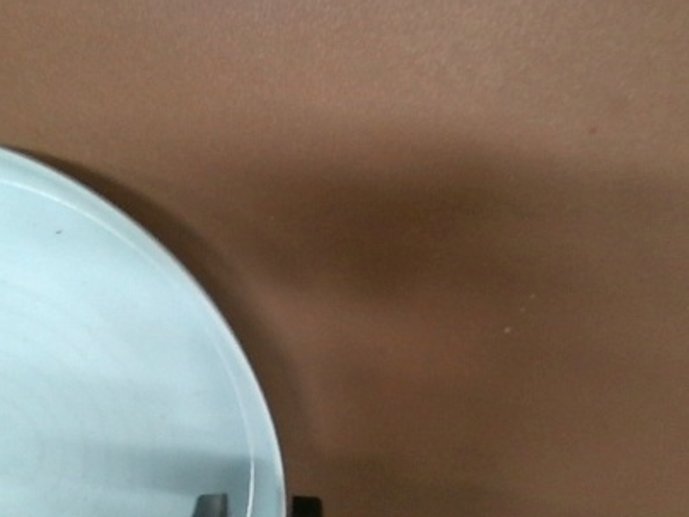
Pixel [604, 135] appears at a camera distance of 153 mm.
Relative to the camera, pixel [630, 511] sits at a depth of 175 mm.
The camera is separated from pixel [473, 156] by 157 mm.
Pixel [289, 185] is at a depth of 163 mm.
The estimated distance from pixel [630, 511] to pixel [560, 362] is 47 mm.
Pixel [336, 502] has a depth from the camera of 183 mm.
